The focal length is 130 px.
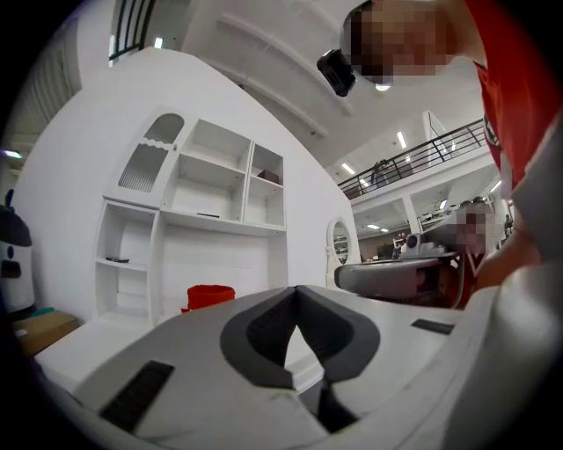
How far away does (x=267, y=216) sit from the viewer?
980 mm

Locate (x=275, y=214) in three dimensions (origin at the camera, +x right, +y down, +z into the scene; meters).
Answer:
(-0.061, -0.070, 0.915)

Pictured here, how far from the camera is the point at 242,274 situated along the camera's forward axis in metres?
0.843

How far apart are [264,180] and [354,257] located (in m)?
1.666

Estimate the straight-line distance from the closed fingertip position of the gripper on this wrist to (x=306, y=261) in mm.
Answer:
1146

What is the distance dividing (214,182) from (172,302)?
0.772 metres

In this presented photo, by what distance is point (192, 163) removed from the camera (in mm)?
607

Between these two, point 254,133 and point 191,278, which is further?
point 254,133

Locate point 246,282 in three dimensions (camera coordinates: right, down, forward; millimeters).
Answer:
(-259, 396, 848)

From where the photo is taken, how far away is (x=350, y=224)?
2.022 metres

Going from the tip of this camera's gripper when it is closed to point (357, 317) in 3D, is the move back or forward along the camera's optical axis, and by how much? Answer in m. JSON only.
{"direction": "back", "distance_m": 0.052}

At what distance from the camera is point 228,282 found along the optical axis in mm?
773

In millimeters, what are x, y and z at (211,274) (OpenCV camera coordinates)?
(-446, 305, 723)

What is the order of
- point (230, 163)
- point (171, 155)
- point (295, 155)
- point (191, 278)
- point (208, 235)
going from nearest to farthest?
point (171, 155) < point (191, 278) < point (208, 235) < point (230, 163) < point (295, 155)

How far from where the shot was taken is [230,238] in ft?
2.774

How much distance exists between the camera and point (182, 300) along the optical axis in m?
0.581

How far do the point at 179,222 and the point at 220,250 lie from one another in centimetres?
29.9

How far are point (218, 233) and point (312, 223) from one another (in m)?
0.938

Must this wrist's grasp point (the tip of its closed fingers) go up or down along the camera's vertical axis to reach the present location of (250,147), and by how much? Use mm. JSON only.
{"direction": "up", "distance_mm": 582}

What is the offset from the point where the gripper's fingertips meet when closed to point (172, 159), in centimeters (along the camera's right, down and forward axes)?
(-55.4, -37.4, 38.7)

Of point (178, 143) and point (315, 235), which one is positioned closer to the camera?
point (178, 143)

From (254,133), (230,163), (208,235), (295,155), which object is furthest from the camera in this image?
(295,155)

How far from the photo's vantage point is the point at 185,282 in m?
0.617

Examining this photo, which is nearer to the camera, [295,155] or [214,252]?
[214,252]

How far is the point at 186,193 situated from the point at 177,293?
1.952ft

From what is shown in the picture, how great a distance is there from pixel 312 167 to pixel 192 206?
5.100ft

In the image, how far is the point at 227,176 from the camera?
75.2cm
